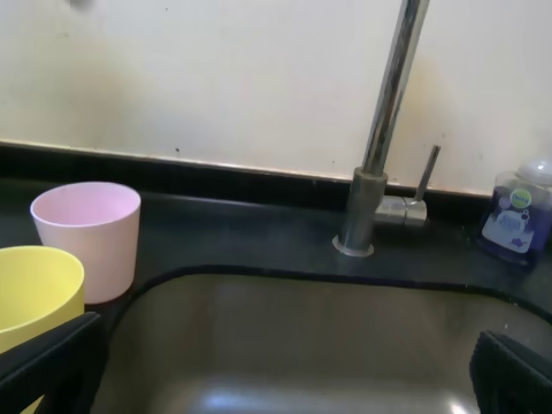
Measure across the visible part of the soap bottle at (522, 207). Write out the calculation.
Physical size ~ 12.6 cm
Edge pixels: (499, 255), (549, 155)
Size in pixels = sqrt((549 - 499)**2 + (255 - 155)**2) = 112 px
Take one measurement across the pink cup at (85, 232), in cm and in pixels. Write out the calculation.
Physical size ~ 9.8 cm
Edge pixels: (85, 182), (85, 301)
Size in pixels = 301 - 182 = 119 px
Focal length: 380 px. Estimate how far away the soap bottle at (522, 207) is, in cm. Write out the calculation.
Distance from the camera = focal length * physical size / size in pixels = 380 * 12.6 / 112 = 42.8 cm
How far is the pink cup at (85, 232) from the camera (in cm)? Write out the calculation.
Distance from the camera = focal length * physical size / size in pixels = 380 * 9.8 / 119 = 31.3 cm
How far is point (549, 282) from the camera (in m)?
0.421
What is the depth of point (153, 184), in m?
0.479
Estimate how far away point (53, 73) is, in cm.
42.9
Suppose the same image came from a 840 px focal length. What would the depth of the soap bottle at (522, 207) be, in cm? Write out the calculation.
Distance from the camera = focal length * physical size / size in pixels = 840 * 12.6 / 112 = 94.5 cm
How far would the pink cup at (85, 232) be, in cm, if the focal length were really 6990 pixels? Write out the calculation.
Distance from the camera = focal length * physical size / size in pixels = 6990 * 9.8 / 119 = 575.6 cm
